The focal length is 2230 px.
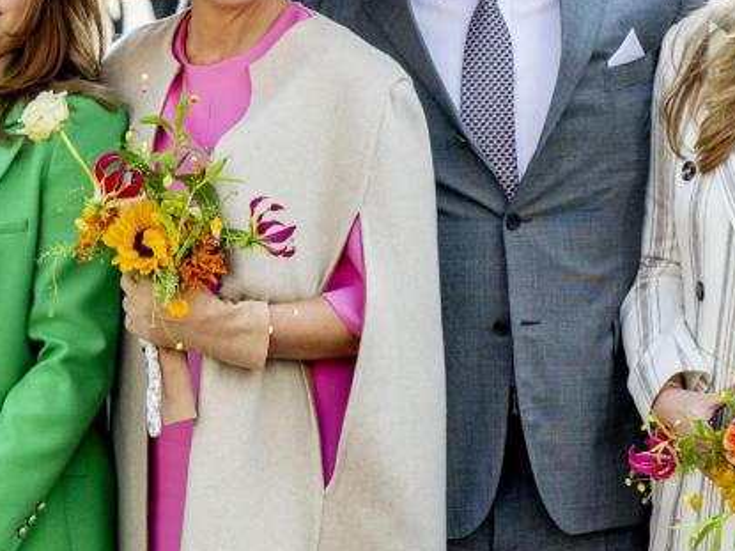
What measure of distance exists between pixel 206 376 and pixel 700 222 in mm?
957

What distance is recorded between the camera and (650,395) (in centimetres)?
415

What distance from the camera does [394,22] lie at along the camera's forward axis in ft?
14.5

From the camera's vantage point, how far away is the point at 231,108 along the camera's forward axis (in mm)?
4110

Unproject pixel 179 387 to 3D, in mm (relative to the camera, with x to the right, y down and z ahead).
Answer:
(-339, 202, 4017)

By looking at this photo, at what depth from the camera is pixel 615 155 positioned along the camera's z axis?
171 inches

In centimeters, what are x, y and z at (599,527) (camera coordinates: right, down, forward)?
(45, 49, 436)

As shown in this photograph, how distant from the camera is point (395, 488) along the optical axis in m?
4.00

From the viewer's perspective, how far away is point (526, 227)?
4.30 metres

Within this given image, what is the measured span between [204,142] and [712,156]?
3.06ft

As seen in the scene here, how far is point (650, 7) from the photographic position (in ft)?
14.7

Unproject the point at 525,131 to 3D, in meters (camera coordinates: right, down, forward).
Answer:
(0.30, -0.28, 4.34)

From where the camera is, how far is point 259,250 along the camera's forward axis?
400 cm

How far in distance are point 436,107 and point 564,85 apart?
248 mm

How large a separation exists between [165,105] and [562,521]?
3.62 feet

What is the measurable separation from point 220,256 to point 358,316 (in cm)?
29

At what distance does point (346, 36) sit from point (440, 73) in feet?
0.89

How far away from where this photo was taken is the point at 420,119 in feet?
13.5
